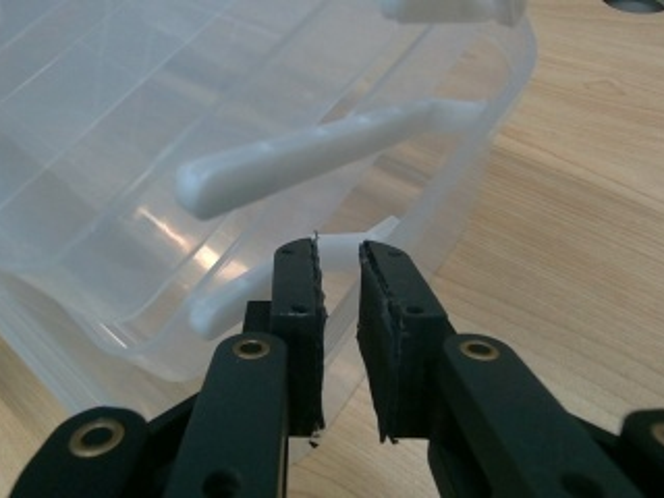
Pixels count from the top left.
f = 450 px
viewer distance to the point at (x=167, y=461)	6.2cm
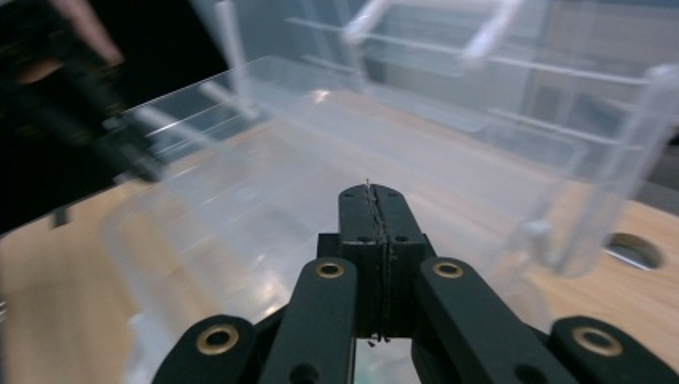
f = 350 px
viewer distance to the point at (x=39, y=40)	18.8cm
